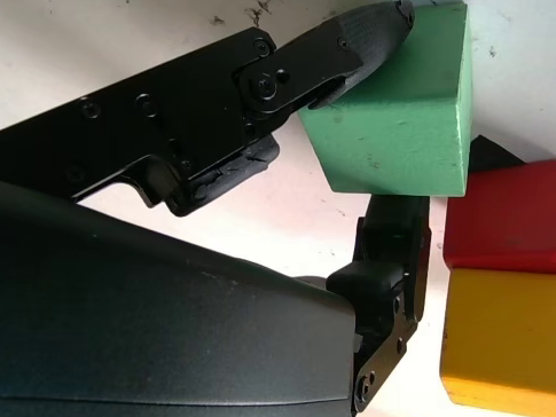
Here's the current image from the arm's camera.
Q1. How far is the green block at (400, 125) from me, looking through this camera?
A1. about 12.3cm

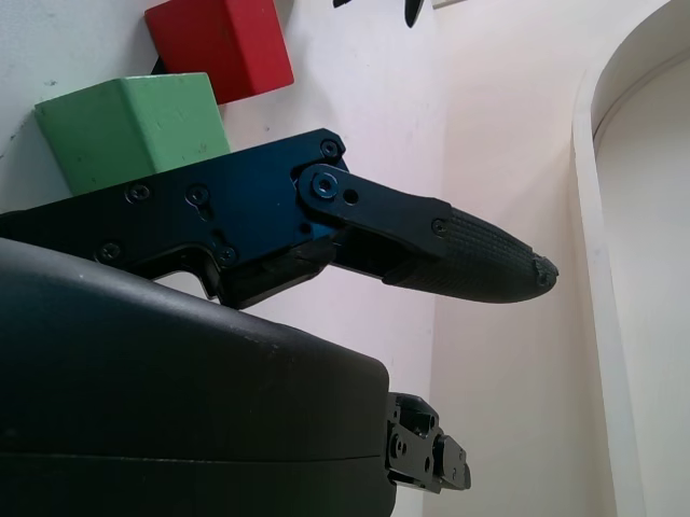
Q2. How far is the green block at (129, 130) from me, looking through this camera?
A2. about 14.6cm

